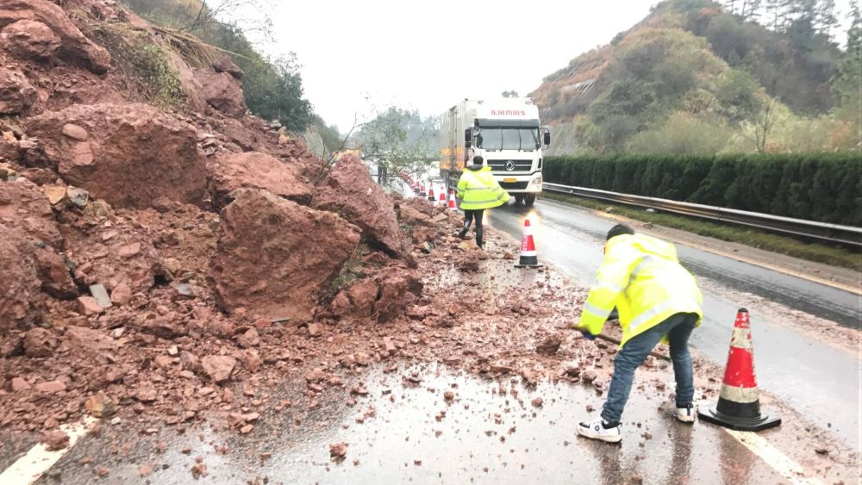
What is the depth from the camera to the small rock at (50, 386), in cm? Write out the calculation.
Edge pixels: (36, 389), (66, 385)
Real size across the line of sight ~ 21.3 cm
Apparent size = sqrt((66 - 36)**2 + (389 - 385)**2) = 30 px
Focal length ~ 600 px
Distance = focal length * real size / apparent size = 600 * 21.3 / 30 = 426.0 cm
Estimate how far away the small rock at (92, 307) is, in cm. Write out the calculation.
Edge pixels: (78, 308), (103, 308)
Real size across the line of sight ~ 22.4 cm
Apparent size = 103 - 78 = 25 px
Distance = focal length * real size / apparent size = 600 * 22.4 / 25 = 537.6 cm
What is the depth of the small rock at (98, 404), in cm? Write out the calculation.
Edge pixels: (84, 405), (116, 405)
Real size across the line of sight ~ 21.9 cm
Apparent size = 116 - 84 = 32 px
Distance = focal length * real size / apparent size = 600 * 21.9 / 32 = 410.6 cm
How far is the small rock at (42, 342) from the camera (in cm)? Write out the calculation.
Edge pixels: (22, 342), (57, 342)
Real size across the line of sight ~ 26.7 cm
Apparent size = 57 - 22 = 35 px
Distance = focal length * real size / apparent size = 600 * 26.7 / 35 = 457.7 cm
